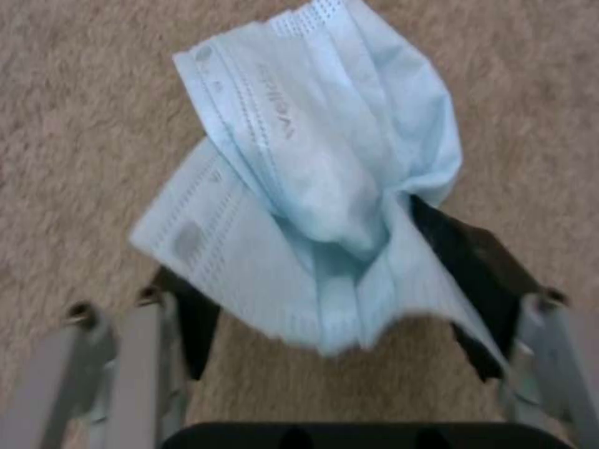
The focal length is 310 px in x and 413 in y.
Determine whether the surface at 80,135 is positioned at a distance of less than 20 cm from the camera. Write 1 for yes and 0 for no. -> 1
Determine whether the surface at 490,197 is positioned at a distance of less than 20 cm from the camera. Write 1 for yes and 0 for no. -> 1
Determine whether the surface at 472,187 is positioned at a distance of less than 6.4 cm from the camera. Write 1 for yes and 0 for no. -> 0
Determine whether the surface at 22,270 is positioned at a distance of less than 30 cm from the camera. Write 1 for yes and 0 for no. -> 1
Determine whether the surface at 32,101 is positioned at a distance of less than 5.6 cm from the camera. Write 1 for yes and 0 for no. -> 0
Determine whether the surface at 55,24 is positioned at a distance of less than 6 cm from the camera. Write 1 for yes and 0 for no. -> 0
